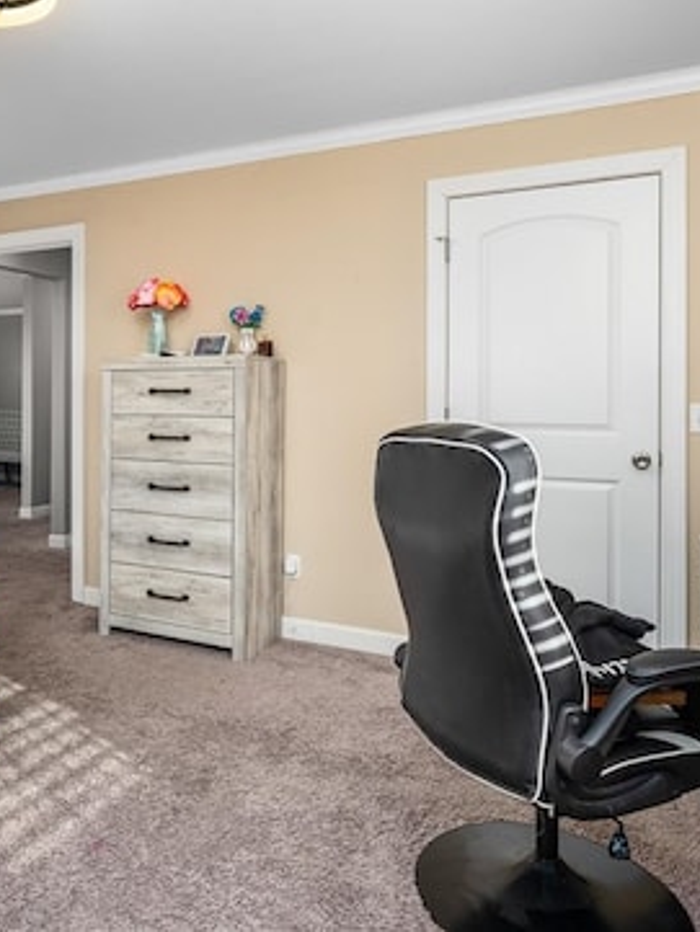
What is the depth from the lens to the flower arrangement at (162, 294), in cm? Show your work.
Edge pixels: (128, 297), (190, 299)
Real span across the line of sight: about 30.8 cm
Span in pixels = sqrt((190 - 128)^2 + (299 - 297)^2) = 62 px
Focal length: about 780 px
Distance = focal length * real span / span in pixels = 780 * 30.8 / 62 = 387.5 cm
